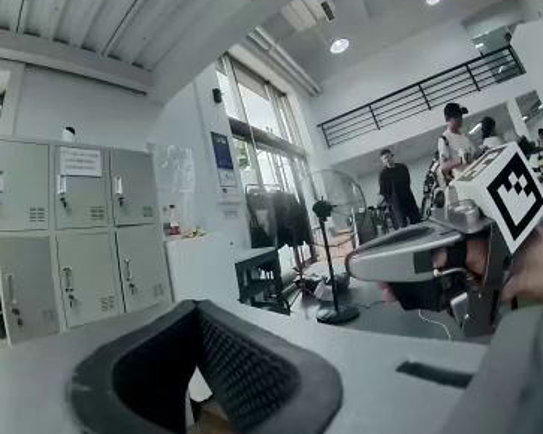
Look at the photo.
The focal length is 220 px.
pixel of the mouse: not in the image
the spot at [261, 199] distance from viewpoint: 2.8 meters
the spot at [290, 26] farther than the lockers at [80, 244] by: 3.5 meters
